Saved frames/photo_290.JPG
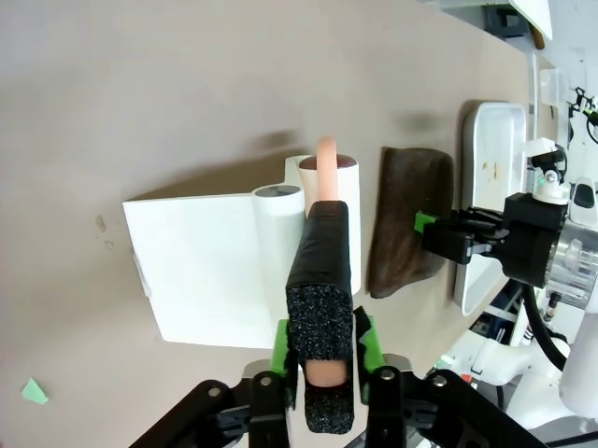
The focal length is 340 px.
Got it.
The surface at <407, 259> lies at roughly 38 cm from the camera.
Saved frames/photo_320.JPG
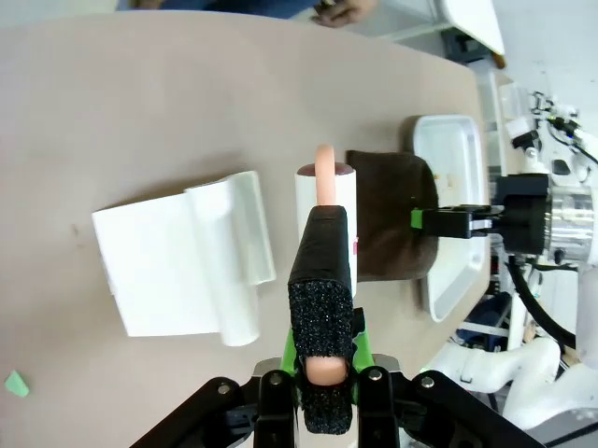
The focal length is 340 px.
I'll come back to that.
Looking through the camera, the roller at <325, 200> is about 16 cm away.
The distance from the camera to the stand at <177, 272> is 22 cm.
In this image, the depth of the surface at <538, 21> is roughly 220 cm.
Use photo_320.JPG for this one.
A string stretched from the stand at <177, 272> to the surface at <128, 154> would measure 10 cm.
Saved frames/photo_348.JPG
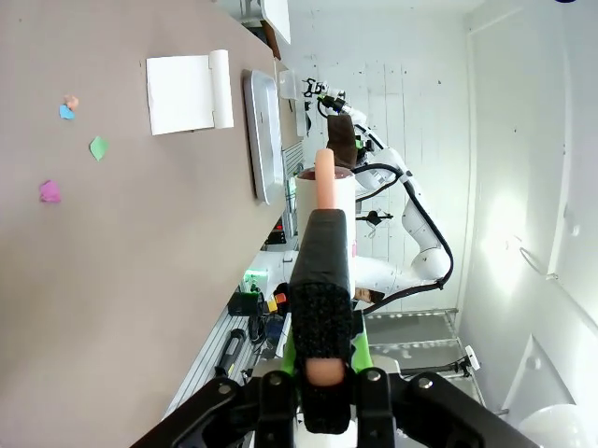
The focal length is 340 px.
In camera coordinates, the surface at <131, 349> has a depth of 33 cm.
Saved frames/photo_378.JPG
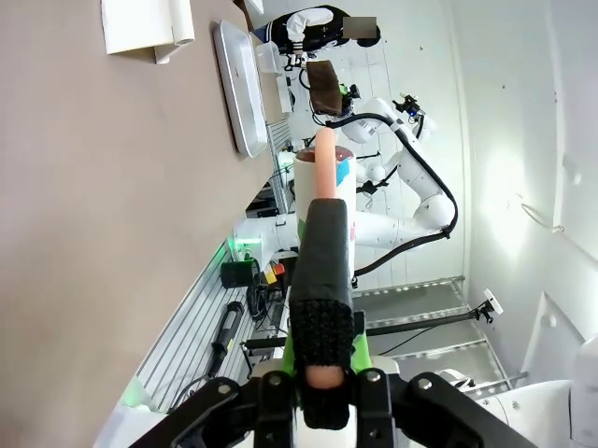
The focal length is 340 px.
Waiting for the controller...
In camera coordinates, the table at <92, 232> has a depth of 28 cm.
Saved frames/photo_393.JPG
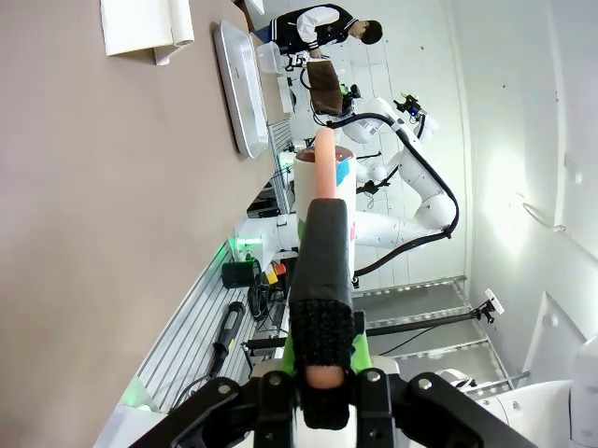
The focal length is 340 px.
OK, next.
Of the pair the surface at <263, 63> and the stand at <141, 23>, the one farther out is the surface at <263, 63>.
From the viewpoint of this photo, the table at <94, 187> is 29 cm away.
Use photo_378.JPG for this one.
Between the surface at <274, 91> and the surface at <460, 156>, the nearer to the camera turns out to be the surface at <274, 91>.
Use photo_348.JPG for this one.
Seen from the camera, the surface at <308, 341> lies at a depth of 10 cm.
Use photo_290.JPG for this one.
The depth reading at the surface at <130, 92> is 17 cm.
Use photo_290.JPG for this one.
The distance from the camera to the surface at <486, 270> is 63 cm.
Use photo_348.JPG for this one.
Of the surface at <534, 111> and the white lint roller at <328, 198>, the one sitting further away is the surface at <534, 111>.
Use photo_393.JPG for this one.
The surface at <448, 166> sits 361 cm from the camera.
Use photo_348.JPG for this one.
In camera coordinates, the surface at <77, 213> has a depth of 26 cm.
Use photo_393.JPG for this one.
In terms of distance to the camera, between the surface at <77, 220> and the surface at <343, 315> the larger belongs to the surface at <77, 220>.
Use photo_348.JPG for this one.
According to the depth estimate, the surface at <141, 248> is 37 cm from the camera.
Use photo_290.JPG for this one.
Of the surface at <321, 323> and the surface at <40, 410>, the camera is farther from the surface at <40, 410>.
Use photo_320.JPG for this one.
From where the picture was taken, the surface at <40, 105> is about 18 cm away.
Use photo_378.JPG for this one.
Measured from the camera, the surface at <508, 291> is 283 cm away.
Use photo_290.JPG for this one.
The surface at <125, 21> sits 16 cm from the camera.
